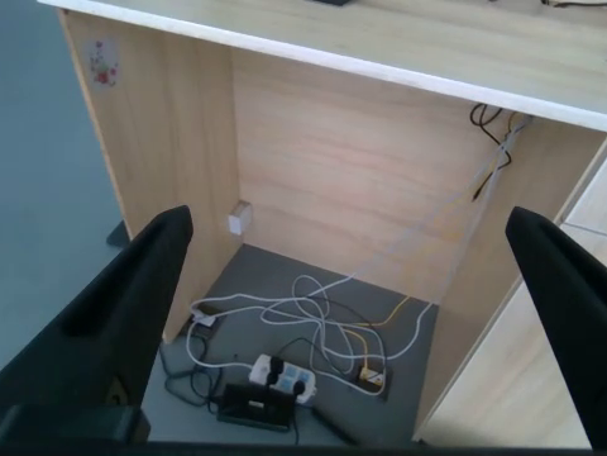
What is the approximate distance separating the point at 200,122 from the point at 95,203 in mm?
812

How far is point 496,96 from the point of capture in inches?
18.40

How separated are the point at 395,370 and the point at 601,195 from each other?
2.852ft

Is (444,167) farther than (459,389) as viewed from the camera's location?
Yes

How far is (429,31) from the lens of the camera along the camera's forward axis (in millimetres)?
597

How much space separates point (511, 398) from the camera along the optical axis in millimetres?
812

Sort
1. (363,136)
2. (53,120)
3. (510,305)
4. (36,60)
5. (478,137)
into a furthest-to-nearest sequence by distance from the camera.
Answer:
(36,60) > (53,120) > (363,136) > (478,137) > (510,305)

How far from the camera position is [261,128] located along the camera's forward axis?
46.73 inches

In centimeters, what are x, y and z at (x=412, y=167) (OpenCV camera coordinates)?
(29.2, -15.7, 109.9)

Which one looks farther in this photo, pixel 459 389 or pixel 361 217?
pixel 361 217

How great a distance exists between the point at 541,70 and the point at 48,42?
267.8cm

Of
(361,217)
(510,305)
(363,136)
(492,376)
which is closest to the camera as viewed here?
(510,305)

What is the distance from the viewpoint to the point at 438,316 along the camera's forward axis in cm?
132.0

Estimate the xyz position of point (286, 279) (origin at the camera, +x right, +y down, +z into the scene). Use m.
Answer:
(-0.053, 0.175, 1.430)

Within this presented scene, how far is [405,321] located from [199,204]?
2.391 ft

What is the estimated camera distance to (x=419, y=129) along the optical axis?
1.025 m

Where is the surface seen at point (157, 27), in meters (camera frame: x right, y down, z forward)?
(-0.193, -0.267, 0.574)

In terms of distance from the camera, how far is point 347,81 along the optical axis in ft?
3.334

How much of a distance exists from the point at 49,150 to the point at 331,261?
51.75 inches

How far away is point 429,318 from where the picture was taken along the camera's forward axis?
4.364ft

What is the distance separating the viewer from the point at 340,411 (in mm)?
1152

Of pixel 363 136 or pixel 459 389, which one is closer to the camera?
pixel 459 389

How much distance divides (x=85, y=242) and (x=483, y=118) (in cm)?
133.9
